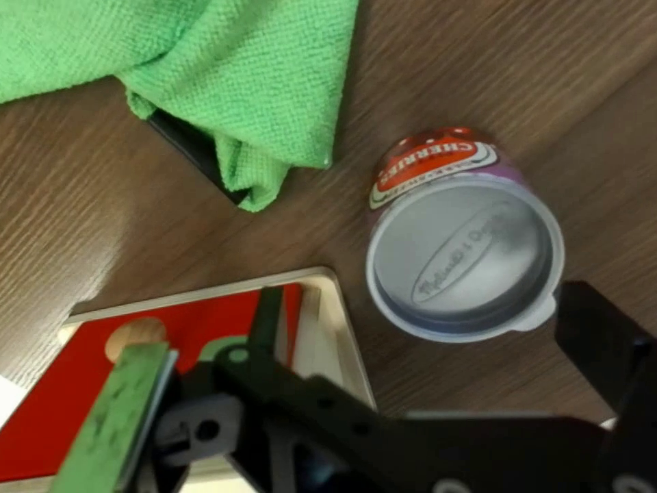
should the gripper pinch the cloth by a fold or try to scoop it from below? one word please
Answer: pinch
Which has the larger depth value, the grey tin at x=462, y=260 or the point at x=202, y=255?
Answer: The point at x=202, y=255.
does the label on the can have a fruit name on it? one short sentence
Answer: yes, the label says cherries.
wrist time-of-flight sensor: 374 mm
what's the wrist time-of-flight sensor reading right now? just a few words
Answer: it reads 374 mm
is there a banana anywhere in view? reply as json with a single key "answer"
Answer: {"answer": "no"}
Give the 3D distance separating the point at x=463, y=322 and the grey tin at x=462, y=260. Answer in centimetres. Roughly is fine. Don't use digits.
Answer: Three centimetres.
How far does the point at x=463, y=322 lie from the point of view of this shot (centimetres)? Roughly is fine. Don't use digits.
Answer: Nineteen centimetres.
